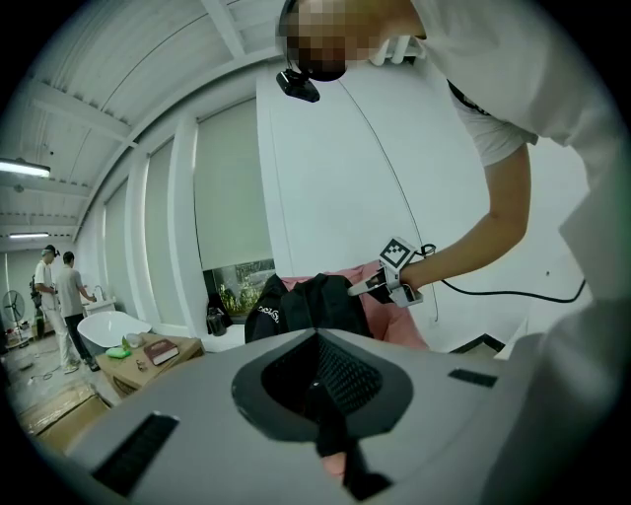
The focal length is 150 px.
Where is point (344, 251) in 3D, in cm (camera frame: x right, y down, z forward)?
(17.0, -1.1, 87.1)

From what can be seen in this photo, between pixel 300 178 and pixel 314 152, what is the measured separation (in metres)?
0.19

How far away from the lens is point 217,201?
112.1 cm

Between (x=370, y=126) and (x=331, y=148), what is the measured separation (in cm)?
32.6

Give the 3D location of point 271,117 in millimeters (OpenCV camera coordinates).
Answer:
(-308, -944, 803)

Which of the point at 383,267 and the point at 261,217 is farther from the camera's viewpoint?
the point at 261,217

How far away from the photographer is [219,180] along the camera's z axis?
1.10 meters

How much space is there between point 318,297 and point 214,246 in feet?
3.83

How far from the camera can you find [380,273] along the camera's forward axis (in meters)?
0.35

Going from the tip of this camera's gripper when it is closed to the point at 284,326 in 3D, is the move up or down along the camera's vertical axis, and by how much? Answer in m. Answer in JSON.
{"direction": "down", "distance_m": 0.195}

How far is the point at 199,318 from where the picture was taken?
105.5 centimetres

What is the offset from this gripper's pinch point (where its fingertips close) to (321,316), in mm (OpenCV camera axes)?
(11, 146, 337)

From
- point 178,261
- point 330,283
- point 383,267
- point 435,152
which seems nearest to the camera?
point 383,267

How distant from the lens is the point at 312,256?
884mm

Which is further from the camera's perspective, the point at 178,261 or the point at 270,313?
the point at 178,261

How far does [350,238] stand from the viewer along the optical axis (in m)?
0.86

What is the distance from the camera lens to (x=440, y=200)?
0.80m

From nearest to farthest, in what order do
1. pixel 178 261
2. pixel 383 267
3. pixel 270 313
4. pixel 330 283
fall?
pixel 383 267
pixel 330 283
pixel 270 313
pixel 178 261

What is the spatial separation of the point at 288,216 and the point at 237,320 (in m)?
1.12

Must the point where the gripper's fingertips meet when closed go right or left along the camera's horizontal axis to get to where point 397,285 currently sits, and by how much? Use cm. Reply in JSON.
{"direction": "right", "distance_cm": 18.3}

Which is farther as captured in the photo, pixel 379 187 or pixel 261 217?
pixel 261 217

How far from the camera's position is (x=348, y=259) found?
2.862ft

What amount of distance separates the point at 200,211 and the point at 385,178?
1527 mm

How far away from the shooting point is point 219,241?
1157 mm

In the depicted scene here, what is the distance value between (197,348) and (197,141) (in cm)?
188.1

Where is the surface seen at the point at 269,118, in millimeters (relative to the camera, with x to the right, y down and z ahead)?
(-322, -938, 806)

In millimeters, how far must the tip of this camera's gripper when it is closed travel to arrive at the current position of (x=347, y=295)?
363
